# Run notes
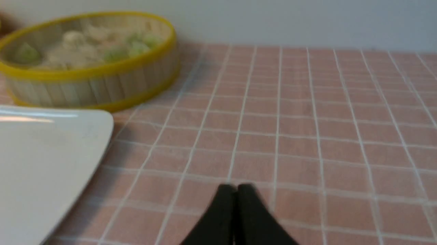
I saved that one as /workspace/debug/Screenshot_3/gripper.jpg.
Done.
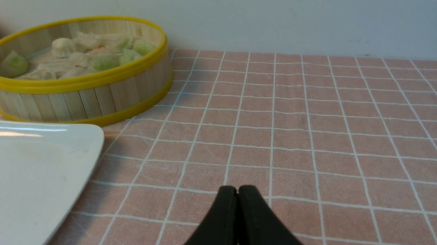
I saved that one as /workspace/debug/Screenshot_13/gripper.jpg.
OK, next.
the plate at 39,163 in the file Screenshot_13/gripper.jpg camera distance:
358mm
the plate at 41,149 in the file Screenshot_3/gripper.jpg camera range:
353mm
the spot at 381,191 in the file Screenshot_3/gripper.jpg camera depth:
301mm
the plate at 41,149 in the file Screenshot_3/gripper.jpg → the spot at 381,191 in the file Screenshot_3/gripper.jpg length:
365mm
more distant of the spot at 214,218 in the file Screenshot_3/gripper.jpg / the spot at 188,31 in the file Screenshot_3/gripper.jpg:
the spot at 188,31 in the file Screenshot_3/gripper.jpg
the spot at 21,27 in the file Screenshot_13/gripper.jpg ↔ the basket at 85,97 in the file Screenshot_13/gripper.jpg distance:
404mm
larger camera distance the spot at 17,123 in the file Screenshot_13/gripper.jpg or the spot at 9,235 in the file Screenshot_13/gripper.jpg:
the spot at 17,123 in the file Screenshot_13/gripper.jpg
